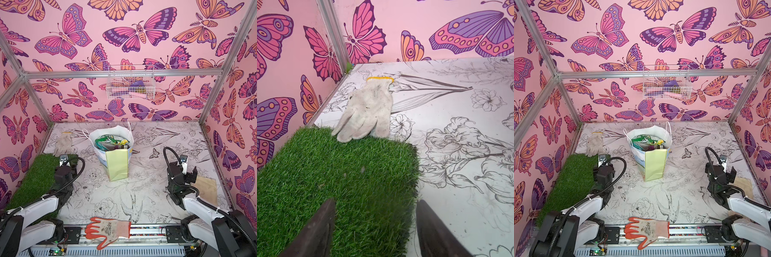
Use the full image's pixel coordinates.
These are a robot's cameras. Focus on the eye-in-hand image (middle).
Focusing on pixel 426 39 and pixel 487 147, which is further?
pixel 426 39

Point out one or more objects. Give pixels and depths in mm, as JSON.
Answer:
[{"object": "pale cloth glove", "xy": [366, 113], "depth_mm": 320}, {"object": "grass mat", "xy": [332, 177], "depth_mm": 226}]

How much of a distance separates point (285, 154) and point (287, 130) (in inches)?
4.08

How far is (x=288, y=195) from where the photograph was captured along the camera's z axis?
21.6 cm

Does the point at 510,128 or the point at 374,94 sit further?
the point at 374,94

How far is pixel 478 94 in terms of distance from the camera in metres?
0.316

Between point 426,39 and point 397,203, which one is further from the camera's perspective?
point 426,39

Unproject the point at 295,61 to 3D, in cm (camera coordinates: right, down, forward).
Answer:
(-22.6, -15.7, 34.1)

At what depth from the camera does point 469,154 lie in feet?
0.763

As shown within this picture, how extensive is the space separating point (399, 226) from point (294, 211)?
150mm

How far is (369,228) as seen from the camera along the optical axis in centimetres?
17.7

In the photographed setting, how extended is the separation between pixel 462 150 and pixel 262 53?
41.0 cm

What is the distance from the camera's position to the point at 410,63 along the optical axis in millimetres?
457

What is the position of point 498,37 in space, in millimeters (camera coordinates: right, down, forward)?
(281, -213, 377)

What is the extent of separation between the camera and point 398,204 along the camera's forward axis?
0.621 feet

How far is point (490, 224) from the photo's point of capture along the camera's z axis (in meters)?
0.174

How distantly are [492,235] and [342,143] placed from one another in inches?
9.46

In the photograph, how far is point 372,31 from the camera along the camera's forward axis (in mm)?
431
